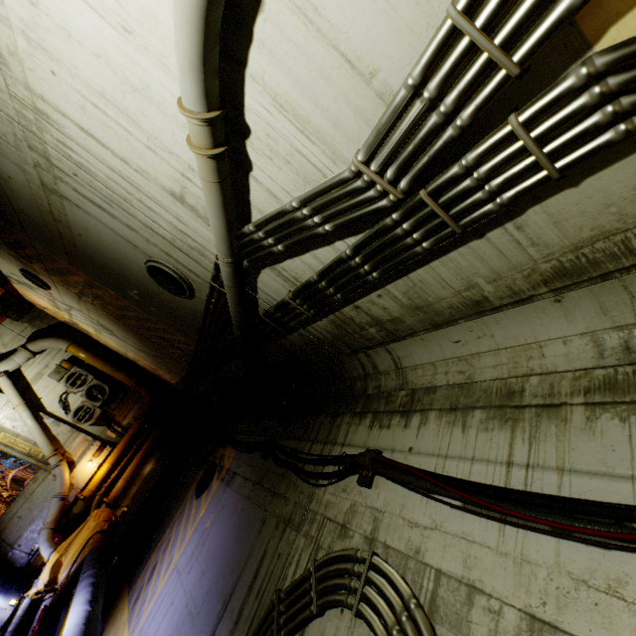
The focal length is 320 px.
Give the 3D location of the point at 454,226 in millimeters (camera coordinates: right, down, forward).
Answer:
(932, -627, 2170)

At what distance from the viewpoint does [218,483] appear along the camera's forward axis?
7102 mm

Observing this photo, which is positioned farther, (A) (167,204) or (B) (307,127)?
(A) (167,204)

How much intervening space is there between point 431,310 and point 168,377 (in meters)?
12.5

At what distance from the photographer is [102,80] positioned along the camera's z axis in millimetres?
2590

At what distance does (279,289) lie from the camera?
158 inches

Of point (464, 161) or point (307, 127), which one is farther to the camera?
point (307, 127)

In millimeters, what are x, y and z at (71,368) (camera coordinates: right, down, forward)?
(-9665, 1964, 12445)

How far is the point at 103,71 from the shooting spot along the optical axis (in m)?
2.51

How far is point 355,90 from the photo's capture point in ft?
6.18

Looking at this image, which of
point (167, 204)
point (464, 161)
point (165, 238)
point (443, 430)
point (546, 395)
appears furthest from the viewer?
point (165, 238)

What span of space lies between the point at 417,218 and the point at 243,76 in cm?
149

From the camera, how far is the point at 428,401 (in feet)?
11.2

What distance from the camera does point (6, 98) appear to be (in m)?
3.28

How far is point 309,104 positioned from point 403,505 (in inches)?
130

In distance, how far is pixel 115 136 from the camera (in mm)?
3045

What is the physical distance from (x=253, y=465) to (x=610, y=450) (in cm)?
554

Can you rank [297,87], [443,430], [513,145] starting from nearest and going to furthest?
[513,145], [297,87], [443,430]

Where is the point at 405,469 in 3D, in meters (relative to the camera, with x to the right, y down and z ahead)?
(0.83, 1.43, 3.00)

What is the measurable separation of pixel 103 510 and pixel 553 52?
1469 cm

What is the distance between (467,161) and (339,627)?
3.66m

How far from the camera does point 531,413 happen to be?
96.7 inches

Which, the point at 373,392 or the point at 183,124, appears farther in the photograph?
the point at 373,392
